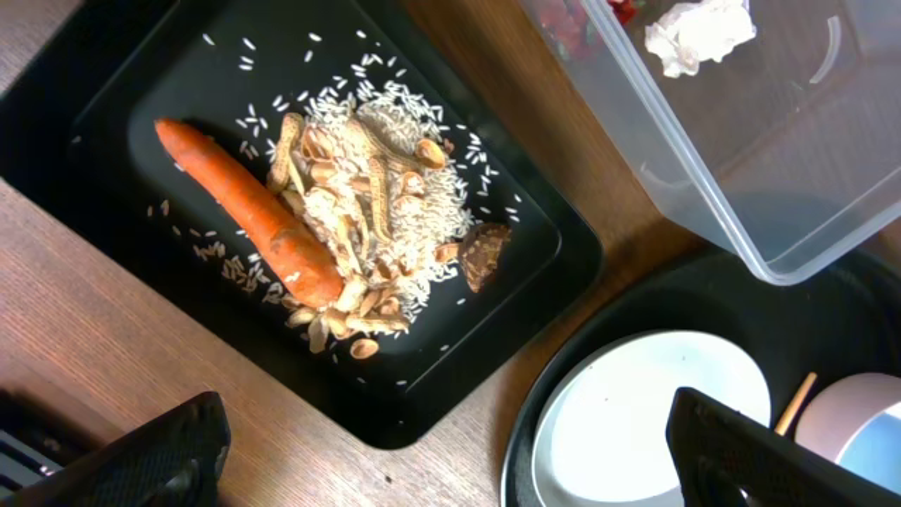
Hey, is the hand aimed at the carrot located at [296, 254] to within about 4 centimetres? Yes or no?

No

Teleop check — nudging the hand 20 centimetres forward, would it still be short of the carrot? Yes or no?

No

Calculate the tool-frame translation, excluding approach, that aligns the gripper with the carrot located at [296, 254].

8.4 centimetres left / 3.6 centimetres down

